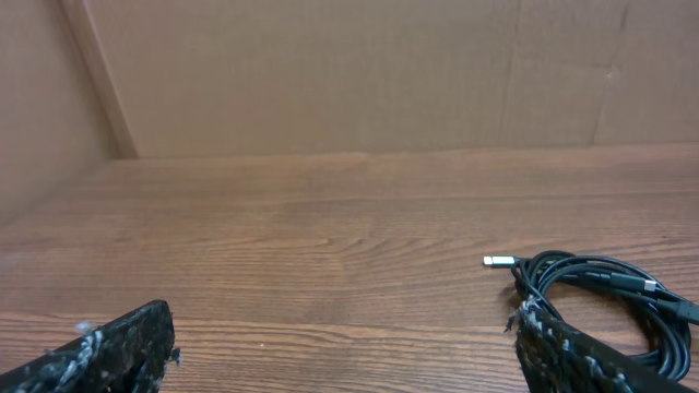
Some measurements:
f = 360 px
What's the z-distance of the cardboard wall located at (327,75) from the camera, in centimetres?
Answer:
56.5 centimetres
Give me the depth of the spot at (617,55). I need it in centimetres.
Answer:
50.9 centimetres
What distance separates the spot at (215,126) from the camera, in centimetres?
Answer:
62.9 centimetres
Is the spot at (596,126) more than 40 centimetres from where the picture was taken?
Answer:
Yes
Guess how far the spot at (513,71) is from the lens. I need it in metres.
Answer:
0.534 metres
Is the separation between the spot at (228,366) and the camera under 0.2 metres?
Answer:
No
